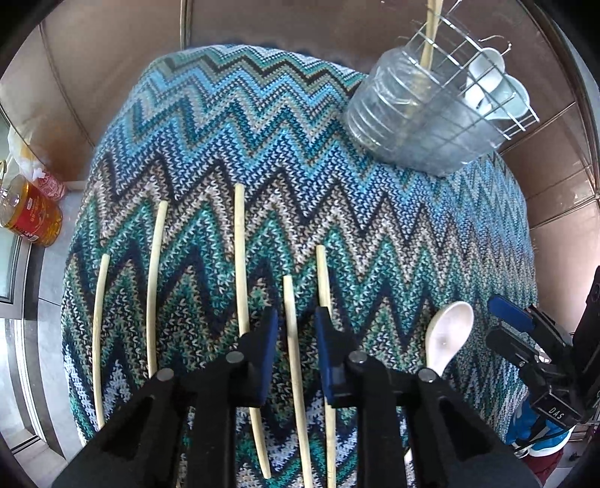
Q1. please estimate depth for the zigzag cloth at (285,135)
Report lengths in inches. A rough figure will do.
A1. 6

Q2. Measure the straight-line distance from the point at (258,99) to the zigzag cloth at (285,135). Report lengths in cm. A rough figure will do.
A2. 5

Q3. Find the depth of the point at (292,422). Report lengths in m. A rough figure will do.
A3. 0.11

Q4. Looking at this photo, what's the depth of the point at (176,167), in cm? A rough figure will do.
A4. 13

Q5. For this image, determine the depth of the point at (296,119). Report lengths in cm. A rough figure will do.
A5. 16

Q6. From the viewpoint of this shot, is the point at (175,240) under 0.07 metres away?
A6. No

